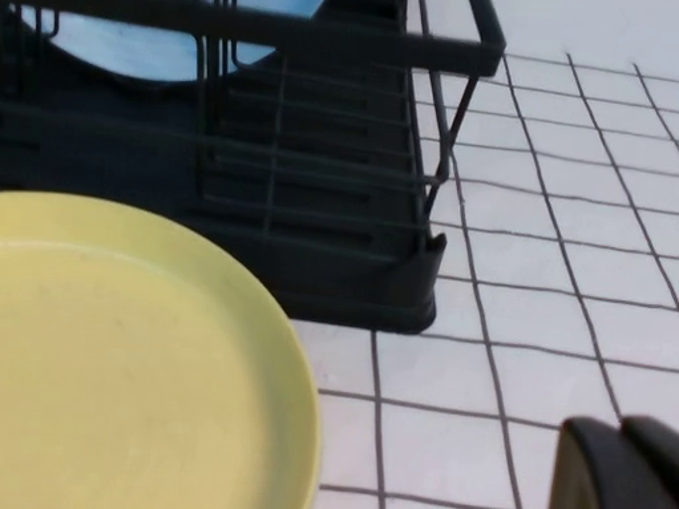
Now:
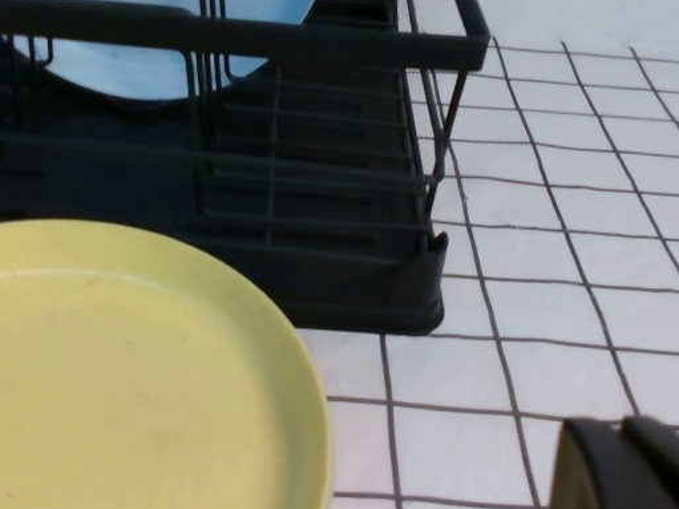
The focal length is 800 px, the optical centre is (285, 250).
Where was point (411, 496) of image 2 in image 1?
[394, 493]
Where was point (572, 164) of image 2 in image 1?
[570, 175]
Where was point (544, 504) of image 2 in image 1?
[530, 508]
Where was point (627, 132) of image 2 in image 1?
[627, 147]
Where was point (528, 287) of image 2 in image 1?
[521, 294]
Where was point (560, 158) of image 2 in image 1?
[559, 168]
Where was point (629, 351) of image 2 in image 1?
[617, 364]
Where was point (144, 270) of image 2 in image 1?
[139, 250]
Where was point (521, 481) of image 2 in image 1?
[505, 485]
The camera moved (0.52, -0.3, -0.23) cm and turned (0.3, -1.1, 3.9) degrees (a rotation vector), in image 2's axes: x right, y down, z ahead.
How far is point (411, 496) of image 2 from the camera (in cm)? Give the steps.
In image 1: (394, 493)
Lens distortion: small
Corrected for the turn = (394, 493) rotated by (-0.3, 1.1, -3.9) degrees = (426, 490)
Shift in x = 426 - 411 = 15 px
Pixels from centre = 426 - 285 = 141 px
Depth = (focal length × move right - pixels from centre × move ahead) / shift = (800 × 0.52 - 141 × (-0.23)) / 15 = (416 - (-32.43)) / 15 = 448.43 / 15 = 29.9 cm
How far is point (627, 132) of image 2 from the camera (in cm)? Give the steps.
In image 1: (627, 147)
Lens distortion: small
Corrected for the turn = (627, 147) rotated by (-0.3, 1.1, -3.9) degrees = (637, 127)
Shift in x = 637 - 627 = 10 px
Pixels from centre = 637 - 285 = 352 px
Depth = (focal length × move right - pixels from centre × move ahead) / shift = (800 × 0.52 - 352 × (-0.23)) / 10 = (416 - (-80.96)) / 10 = 496.96 / 10 = 49.7 cm
